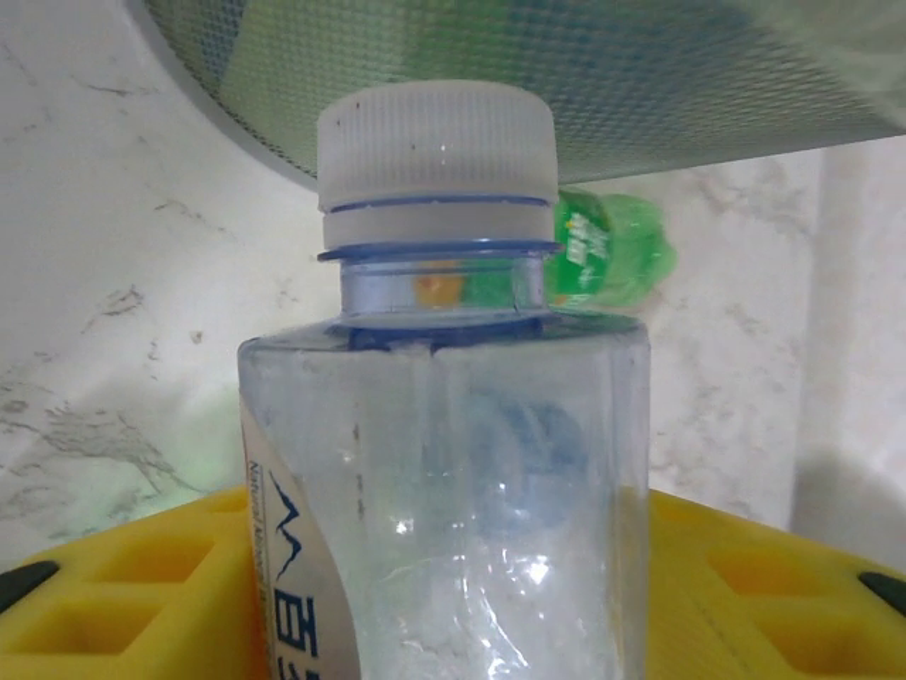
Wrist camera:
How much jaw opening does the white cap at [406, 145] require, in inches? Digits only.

0.7

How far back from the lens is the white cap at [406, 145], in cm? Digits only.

6.1

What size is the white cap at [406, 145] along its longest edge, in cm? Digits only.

2.9

